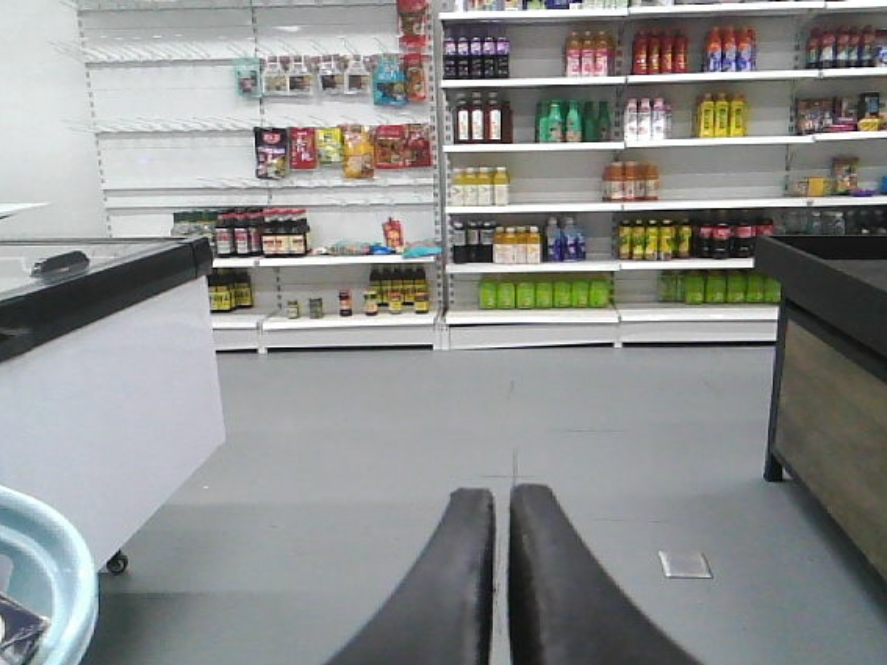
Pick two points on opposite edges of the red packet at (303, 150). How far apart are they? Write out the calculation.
Physical size ~ 20.6 cm
Edges: (303, 129), (303, 169)
Apparent size = 169 - 129 = 40 px
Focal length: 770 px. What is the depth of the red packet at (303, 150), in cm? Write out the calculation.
Depth = focal length * physical size / apparent size = 770 * 20.6 / 40 = 396.6 cm
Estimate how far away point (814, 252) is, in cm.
215.8
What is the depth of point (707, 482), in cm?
239.6
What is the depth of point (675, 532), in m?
2.09
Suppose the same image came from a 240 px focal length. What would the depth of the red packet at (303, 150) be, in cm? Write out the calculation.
Depth = focal length * physical size / apparent size = 240 * 20.6 / 40 = 123.6 cm
